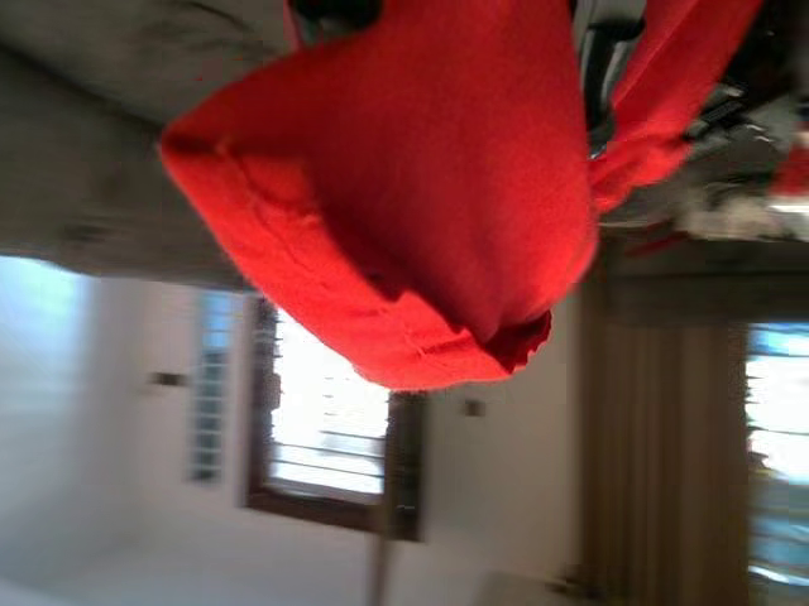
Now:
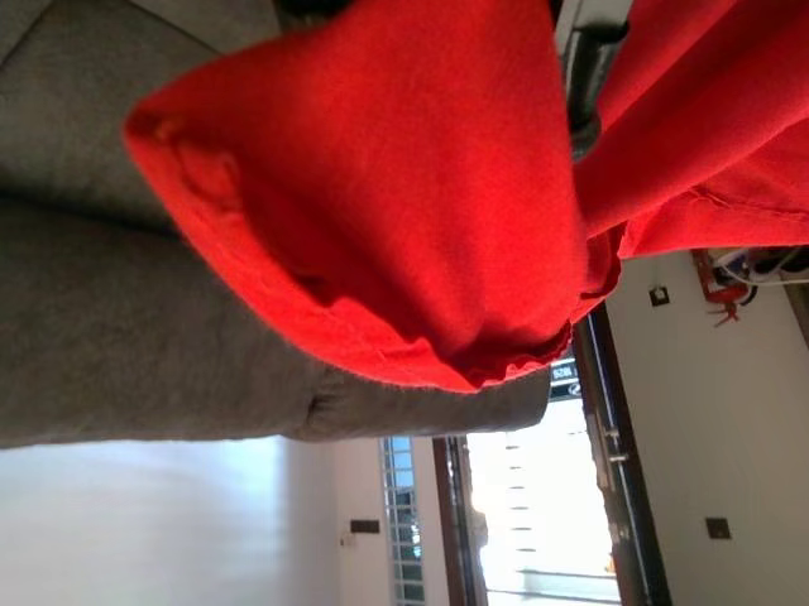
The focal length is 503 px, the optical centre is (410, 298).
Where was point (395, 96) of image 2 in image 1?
moved
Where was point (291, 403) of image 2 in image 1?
[66, 237]
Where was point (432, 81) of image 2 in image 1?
moved
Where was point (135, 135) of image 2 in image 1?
on the gripper
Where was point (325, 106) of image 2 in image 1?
moved
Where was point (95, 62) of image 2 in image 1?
out of view
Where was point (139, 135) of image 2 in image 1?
on the gripper
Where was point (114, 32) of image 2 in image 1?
out of view
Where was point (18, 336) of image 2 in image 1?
out of view
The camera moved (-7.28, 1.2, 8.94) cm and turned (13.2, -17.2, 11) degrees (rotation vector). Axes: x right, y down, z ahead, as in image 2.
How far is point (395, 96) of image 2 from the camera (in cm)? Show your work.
In image 1: it moved, so can't triangulate
Depth by eye ~ 6.6 cm
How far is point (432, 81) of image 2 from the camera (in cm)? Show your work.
In image 1: it moved, so can't triangulate
Depth by eye ~ 6.5 cm
